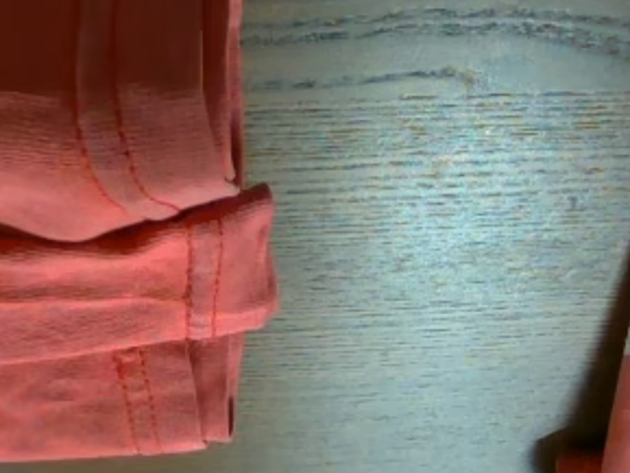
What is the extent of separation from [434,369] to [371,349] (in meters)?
0.024

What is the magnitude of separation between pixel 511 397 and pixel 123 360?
12.8 cm

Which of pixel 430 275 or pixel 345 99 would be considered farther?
pixel 430 275

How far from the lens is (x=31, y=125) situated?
0.340 feet

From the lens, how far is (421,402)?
0.745ft

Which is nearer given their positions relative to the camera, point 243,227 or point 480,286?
point 243,227

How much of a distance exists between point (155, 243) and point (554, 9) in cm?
9.0

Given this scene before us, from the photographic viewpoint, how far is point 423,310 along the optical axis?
0.199 m

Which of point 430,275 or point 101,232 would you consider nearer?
point 101,232

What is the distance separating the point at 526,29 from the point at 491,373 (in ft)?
0.370

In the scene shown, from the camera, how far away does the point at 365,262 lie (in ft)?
0.601

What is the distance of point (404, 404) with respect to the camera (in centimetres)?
22.7

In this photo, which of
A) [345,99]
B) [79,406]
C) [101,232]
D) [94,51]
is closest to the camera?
[94,51]

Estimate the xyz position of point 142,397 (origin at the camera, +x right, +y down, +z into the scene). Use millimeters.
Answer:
(-45, 42, 178)

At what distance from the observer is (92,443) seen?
0.184m

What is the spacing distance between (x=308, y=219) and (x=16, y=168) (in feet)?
0.254

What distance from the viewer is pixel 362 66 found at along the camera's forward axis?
14.7cm

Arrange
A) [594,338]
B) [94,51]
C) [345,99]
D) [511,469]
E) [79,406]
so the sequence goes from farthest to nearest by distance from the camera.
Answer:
[511,469] > [594,338] > [79,406] > [345,99] > [94,51]

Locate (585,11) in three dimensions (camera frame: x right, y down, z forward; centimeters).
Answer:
(5.2, -4.4, 14.7)

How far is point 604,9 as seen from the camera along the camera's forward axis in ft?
0.483

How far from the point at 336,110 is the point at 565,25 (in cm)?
4.8

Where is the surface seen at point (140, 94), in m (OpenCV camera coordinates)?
(-0.025, -0.020, 0.102)

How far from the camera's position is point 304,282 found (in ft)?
0.606
